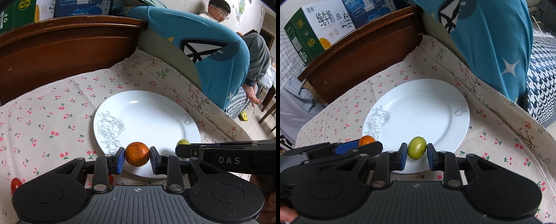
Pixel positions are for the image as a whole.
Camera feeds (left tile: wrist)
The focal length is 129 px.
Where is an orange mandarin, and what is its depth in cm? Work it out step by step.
Location: (137, 153)
Endpoints: (136, 141), (138, 167)
Size in the image = √((138 − 136)² + (167 − 141)²) = 26 px
Physical size ≈ 2.9 cm
Distance = focal length × physical size ÷ size in the image = 129 × 2.9 ÷ 26 = 14.4 cm
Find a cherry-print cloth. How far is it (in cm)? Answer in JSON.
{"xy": [51, 112], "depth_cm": 21.0}
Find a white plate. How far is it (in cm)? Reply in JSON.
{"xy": [155, 112], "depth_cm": 27.3}
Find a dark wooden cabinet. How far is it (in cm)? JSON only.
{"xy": [68, 48], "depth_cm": 25.8}
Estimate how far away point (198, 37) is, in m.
0.208
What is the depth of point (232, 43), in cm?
15.9
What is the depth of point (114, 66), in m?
0.353
